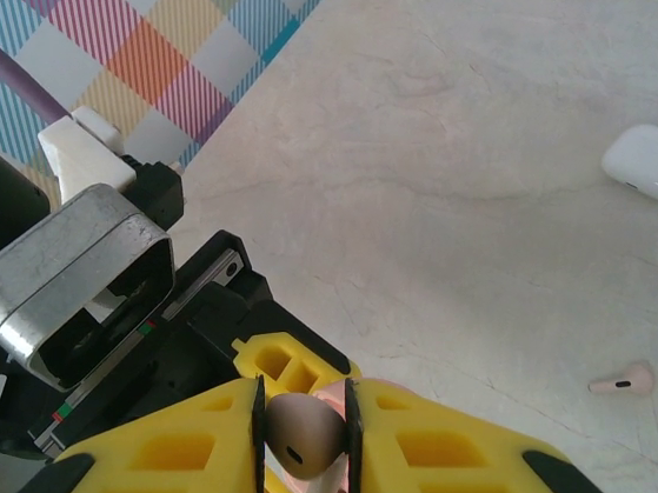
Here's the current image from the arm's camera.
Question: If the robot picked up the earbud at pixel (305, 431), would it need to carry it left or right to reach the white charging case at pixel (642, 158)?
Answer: right

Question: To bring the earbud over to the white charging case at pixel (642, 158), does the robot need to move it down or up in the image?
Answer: up

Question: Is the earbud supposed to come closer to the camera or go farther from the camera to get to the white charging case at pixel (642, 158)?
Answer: farther

